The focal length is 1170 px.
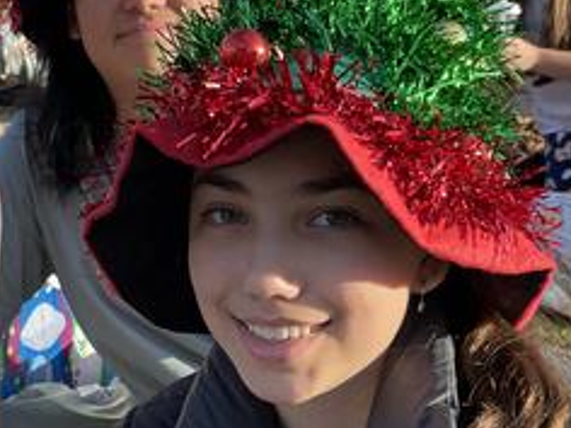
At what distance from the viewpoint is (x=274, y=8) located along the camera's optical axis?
1377 mm

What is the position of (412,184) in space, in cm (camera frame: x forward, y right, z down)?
(126, 13, -3)

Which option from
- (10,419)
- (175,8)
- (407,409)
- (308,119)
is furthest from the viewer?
(10,419)

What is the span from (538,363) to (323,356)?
0.29 meters

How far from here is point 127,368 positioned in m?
2.26

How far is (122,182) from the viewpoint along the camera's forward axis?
1.50m

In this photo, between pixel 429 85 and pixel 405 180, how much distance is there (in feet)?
0.36

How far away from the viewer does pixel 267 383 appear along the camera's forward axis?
1.40 m

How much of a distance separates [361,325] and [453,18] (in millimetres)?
372

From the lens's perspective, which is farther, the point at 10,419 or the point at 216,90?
the point at 10,419

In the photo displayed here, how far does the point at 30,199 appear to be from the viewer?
2.26 meters

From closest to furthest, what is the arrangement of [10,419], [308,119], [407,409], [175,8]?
[308,119] → [407,409] → [175,8] → [10,419]

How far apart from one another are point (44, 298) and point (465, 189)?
175 centimetres

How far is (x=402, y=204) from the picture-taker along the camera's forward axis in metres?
1.25

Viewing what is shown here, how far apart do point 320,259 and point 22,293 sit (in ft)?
3.65

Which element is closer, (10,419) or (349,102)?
(349,102)

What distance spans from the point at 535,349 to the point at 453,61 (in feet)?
1.42

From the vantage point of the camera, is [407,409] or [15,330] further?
[15,330]

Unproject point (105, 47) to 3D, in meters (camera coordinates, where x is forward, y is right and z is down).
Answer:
(2.12, -0.33, -0.31)

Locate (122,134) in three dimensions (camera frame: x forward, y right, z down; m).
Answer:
(2.23, -0.31, -0.15)

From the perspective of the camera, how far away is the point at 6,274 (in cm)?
227

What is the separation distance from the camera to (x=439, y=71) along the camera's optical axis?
1.29 m

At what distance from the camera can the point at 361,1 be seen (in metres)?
1.32
